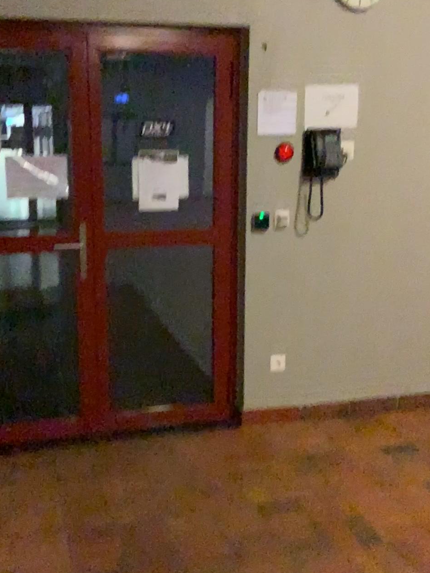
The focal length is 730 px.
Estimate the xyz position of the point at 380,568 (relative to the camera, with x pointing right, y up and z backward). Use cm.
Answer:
(62, -105, -277)

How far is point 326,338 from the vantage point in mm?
4093

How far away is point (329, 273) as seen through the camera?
4.01m

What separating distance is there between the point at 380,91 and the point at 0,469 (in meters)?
2.74

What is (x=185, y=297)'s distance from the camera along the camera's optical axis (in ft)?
16.3

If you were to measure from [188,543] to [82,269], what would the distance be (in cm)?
151

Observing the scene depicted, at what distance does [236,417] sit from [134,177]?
56.2 inches

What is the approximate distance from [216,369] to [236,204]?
2.93 feet

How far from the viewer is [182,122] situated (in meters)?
4.66

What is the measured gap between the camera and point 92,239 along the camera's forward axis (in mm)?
3694

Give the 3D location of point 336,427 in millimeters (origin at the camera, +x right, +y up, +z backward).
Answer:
(670, -780, -4065)

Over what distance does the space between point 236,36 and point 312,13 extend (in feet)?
1.37

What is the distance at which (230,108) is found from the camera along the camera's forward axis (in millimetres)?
3675

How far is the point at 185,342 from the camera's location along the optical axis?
197 inches

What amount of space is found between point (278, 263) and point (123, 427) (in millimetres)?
1219

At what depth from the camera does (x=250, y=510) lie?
3.16 m

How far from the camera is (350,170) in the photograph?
155 inches

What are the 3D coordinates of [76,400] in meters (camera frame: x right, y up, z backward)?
(-0.78, -0.64, -4.10)
